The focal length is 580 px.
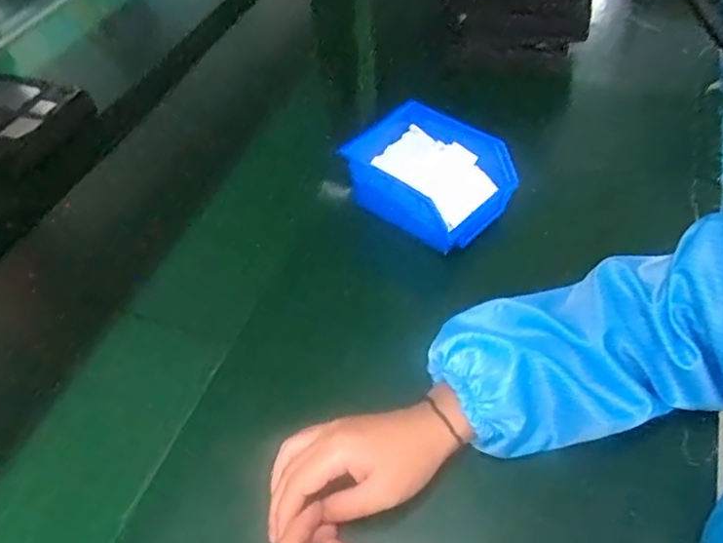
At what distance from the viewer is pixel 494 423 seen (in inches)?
15.99

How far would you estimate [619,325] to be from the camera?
405mm

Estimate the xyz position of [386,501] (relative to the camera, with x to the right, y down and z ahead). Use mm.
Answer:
(17, 155, 380)

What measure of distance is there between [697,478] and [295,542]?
291mm

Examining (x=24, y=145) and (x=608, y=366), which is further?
(x=24, y=145)

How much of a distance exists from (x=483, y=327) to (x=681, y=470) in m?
0.175

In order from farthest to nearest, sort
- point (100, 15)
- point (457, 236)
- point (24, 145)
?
point (100, 15), point (24, 145), point (457, 236)

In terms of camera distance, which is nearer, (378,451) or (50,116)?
(378,451)

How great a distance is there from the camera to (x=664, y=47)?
2.674 feet

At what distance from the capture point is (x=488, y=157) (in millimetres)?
570

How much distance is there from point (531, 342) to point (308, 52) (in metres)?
0.357

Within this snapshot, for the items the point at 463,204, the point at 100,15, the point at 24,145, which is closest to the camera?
the point at 463,204

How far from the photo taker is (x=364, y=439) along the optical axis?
391mm

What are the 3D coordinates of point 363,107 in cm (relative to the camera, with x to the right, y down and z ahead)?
(0.2, -16.8, 60.5)

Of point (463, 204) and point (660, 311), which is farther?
point (463, 204)

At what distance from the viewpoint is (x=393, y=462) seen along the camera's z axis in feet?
1.273

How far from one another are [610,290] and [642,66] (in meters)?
0.534

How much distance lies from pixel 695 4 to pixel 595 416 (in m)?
0.708

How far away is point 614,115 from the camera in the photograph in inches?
35.60

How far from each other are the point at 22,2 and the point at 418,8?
0.761 meters

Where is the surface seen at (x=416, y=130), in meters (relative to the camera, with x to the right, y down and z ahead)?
(0.057, -0.144, 0.604)

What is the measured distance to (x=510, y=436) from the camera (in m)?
0.403

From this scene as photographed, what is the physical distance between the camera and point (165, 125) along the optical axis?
72.3 cm
